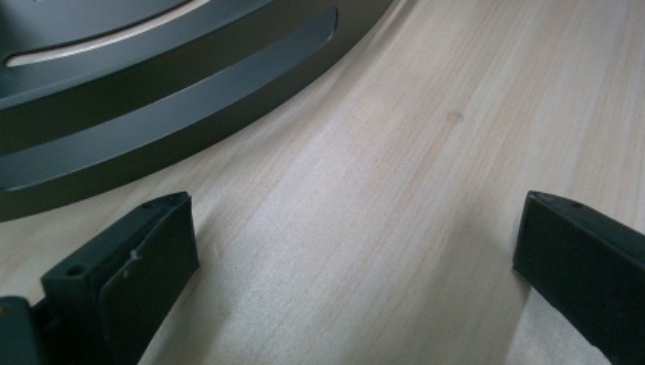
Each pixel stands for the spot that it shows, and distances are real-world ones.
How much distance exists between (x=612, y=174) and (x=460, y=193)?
0.176ft

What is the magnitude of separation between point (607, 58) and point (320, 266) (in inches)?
5.74

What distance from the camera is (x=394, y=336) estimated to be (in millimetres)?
88

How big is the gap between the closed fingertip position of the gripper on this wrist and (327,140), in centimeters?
2.3

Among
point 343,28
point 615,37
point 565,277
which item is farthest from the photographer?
point 615,37

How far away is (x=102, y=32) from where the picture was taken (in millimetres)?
136

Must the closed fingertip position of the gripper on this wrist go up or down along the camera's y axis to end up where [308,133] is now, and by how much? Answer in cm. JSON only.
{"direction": "up", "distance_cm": 2.5}

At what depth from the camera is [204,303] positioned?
91 mm

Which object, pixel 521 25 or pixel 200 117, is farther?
pixel 521 25

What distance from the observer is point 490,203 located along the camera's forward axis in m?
0.105

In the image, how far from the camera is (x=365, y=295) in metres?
0.092

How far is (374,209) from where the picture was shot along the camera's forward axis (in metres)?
0.104

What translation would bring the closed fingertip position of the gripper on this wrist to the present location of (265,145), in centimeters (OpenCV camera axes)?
(-2.9, -2.0, 0.1)

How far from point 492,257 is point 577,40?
0.110 meters

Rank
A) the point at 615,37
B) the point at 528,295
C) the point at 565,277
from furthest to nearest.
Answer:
1. the point at 615,37
2. the point at 528,295
3. the point at 565,277

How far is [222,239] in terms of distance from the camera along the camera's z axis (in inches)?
3.89

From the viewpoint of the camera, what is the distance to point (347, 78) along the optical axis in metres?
0.128

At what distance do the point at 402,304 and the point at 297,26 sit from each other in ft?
0.282

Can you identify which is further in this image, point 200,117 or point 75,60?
point 75,60

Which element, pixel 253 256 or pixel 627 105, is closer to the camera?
pixel 253 256

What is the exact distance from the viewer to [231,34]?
0.085m

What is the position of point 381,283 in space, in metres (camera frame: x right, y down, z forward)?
(0.017, 0.029, 0.094)

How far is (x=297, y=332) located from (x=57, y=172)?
0.277 ft

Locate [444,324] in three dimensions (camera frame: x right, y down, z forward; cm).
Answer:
(3.3, 3.8, 8.9)

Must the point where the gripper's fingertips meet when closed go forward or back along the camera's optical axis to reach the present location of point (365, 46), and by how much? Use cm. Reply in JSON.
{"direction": "forward", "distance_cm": 2.3}

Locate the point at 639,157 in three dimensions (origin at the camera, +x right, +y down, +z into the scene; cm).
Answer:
(11.0, -0.9, 11.4)

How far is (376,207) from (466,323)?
0.133ft
